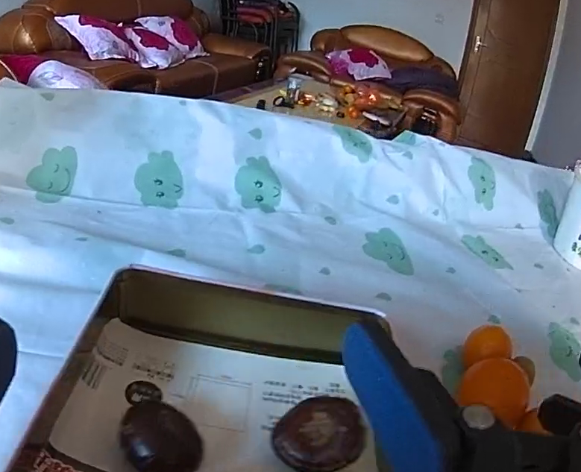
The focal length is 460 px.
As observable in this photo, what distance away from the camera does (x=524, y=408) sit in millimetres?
233

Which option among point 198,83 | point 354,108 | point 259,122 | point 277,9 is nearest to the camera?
point 259,122

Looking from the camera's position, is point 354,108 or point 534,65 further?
point 534,65

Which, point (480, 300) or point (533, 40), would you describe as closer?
point (480, 300)

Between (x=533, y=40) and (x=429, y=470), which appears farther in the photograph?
(x=533, y=40)

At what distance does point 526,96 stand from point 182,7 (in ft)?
10.979

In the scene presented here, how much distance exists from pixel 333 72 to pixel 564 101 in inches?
87.08

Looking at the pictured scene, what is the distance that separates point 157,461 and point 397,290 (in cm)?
23.9

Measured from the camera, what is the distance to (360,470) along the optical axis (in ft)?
0.672

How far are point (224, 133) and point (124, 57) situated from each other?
2.186 metres

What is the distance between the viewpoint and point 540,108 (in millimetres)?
3950

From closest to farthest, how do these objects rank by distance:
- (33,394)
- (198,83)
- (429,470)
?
(429,470) < (33,394) < (198,83)

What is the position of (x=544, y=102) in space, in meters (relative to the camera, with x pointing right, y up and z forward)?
(2.608, 1.214, 3.912)

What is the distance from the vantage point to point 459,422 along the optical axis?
8.2 centimetres

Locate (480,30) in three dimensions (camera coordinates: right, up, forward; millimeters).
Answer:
(1955, 1886, 3844)

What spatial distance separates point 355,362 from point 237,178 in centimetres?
32.8

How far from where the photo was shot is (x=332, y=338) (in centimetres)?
25.7

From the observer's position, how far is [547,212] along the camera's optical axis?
1.783 feet

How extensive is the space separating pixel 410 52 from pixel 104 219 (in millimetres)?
3984

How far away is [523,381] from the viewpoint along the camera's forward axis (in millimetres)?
238

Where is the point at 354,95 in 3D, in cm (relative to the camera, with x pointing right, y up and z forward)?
(35.5, 71.3, 228.9)

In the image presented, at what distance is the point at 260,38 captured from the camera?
3973 millimetres

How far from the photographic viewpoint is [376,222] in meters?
0.441
